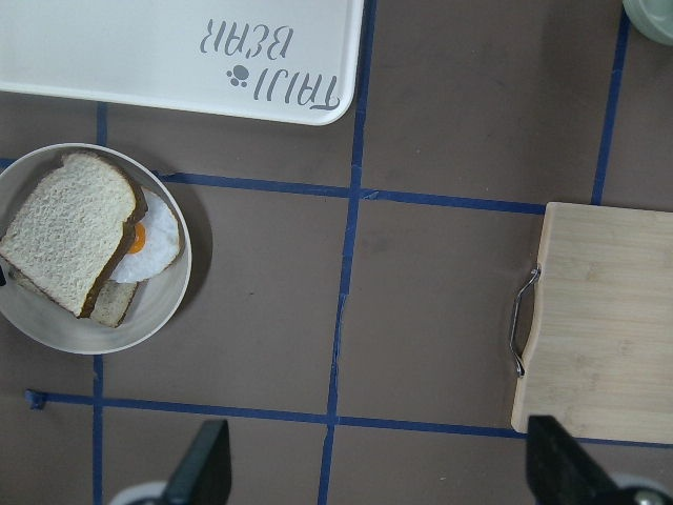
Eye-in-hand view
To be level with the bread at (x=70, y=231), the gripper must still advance 287 mm.
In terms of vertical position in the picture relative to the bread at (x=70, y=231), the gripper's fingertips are further down.
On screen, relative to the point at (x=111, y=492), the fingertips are higher.
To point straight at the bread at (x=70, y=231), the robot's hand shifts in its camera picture up.
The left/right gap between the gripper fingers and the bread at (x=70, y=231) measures 255 mm left.
